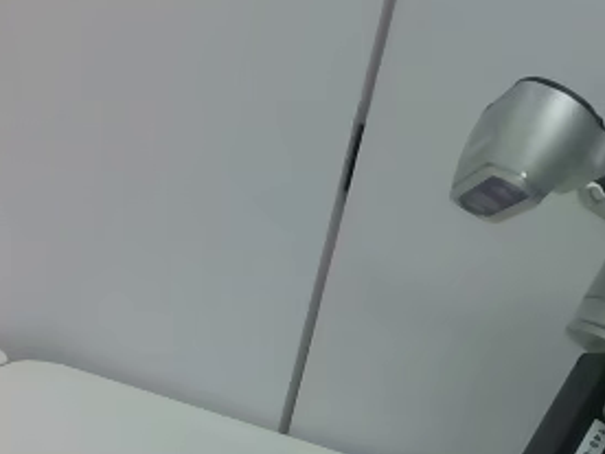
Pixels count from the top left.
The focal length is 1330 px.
Report the depth value at the point at (x=529, y=3). I need it in mm. Roughly is fine. Tell me briefly.
Around 776 mm.
Are the camera and the pale wall at (x=97, y=84) less than 1000 mm apart?
yes
what depth is the point at (x=97, y=452) at
I need it in mm. Roughly is fine. Tell me briefly.
722 mm from the camera.
Find the depth of the point at (x=524, y=167). I need it in mm. Roughly is fine. Tell me briefly.
Roughly 506 mm.
